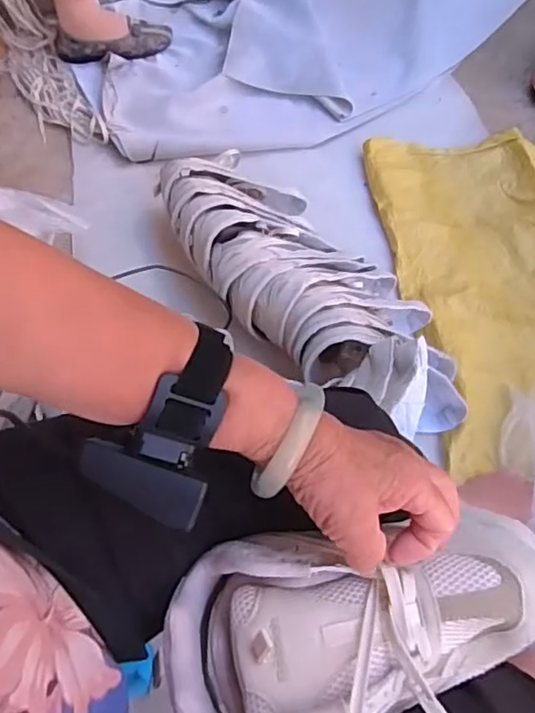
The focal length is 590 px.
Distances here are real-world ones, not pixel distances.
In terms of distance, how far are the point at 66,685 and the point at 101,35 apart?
1147 millimetres

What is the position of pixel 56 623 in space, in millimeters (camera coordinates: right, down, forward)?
(-114, 144, 336)

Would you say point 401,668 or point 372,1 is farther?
point 372,1

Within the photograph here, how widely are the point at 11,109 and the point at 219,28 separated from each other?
0.44 meters

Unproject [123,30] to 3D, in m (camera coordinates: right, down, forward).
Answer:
(-0.281, -0.641, 1.114)

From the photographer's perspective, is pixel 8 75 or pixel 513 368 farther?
pixel 8 75

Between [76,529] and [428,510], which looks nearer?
[428,510]

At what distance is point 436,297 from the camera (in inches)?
34.70

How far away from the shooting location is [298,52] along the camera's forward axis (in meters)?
1.07

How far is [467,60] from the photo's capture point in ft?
3.73

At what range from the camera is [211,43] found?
1.16 meters

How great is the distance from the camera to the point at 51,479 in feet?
1.25

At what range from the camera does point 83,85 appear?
45.53 inches

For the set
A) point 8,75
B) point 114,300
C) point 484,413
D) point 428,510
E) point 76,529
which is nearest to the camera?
point 114,300

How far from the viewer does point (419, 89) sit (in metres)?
1.09

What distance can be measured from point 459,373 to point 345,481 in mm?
566

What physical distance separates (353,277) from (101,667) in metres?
0.58

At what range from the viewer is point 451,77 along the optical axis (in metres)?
1.12

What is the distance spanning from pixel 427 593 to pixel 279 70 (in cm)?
100.6

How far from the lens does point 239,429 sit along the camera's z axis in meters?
0.30

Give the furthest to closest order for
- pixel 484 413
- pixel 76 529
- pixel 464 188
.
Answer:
1. pixel 464 188
2. pixel 484 413
3. pixel 76 529

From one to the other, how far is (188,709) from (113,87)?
3.456 feet

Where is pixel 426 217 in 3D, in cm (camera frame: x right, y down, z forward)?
(26.8, -23.6, 96.0)
